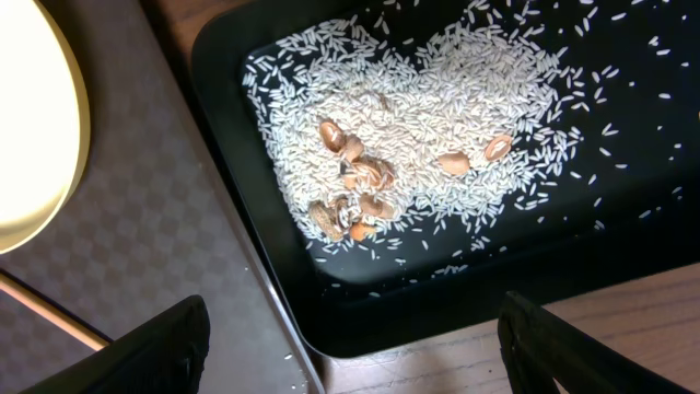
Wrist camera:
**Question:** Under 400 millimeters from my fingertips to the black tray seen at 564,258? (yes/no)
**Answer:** yes

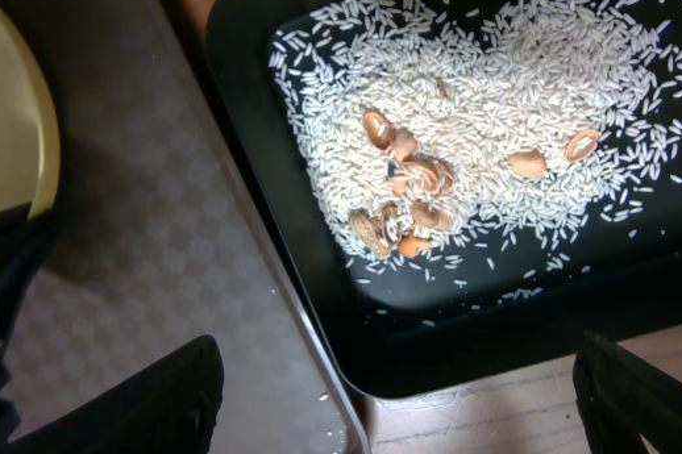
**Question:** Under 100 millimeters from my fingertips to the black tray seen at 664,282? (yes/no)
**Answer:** no

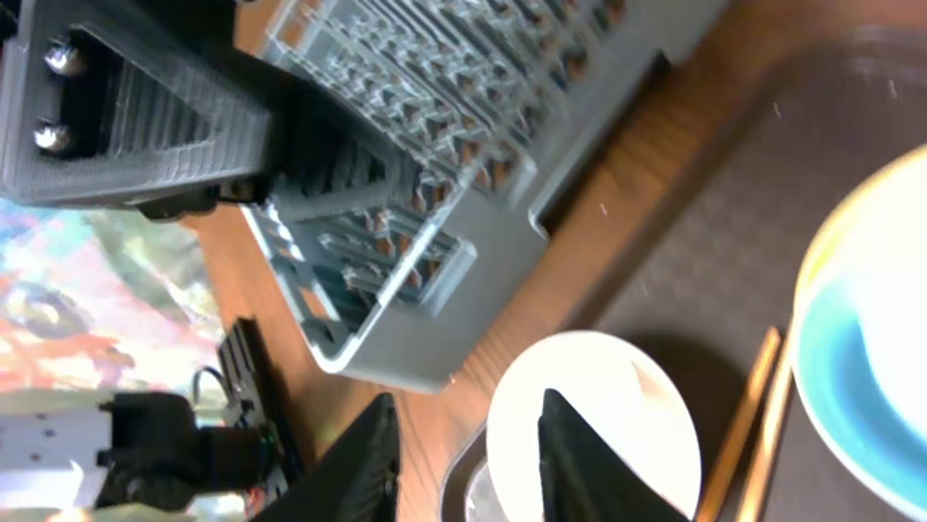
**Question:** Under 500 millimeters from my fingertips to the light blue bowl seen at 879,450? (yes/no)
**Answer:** yes

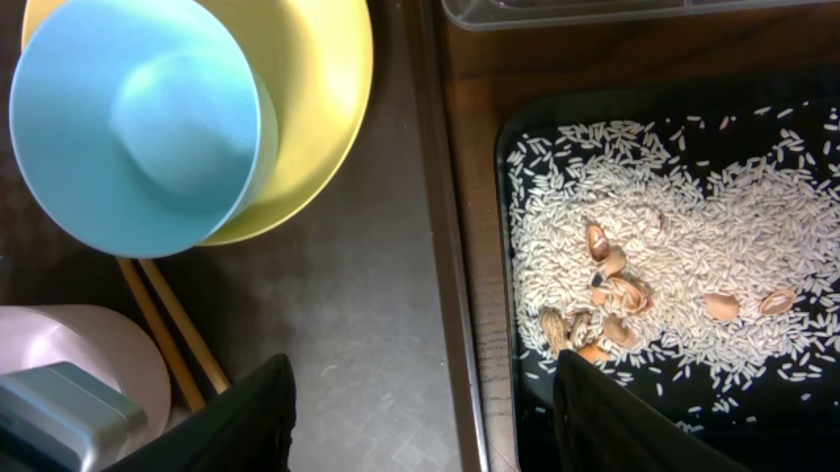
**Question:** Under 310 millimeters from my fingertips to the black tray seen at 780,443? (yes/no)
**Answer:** yes

